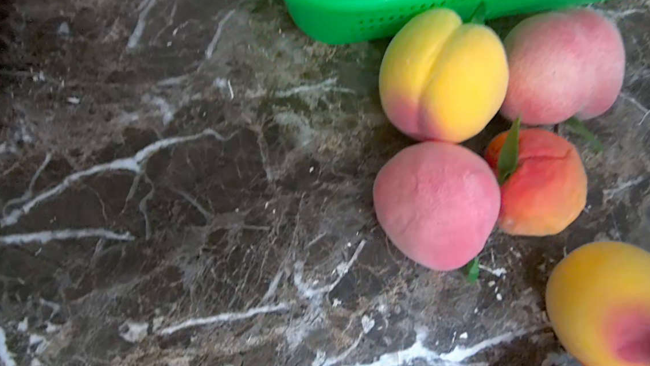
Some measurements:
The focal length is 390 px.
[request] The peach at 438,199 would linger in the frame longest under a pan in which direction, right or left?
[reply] right
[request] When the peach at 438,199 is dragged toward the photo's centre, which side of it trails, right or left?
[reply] right
